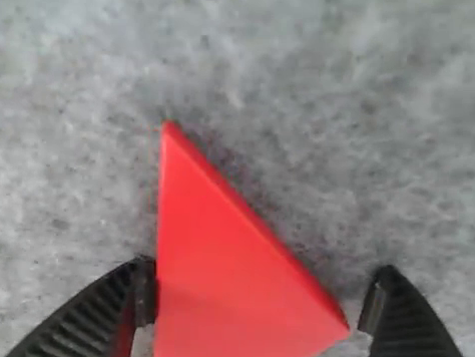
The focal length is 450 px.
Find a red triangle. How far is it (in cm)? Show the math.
Position in the image: (245, 315)
Edge pixels: (158, 279), (317, 283)
Size in the image = √((317 − 158)² + (283 − 279)²) = 159 px
True size ≈ 3.7 cm
Distance from the camera = focal length × true size / size in the image = 450 × 3.7 / 159 = 10.5 cm
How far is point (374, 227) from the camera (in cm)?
9.6
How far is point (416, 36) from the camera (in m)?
0.078
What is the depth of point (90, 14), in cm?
7.9
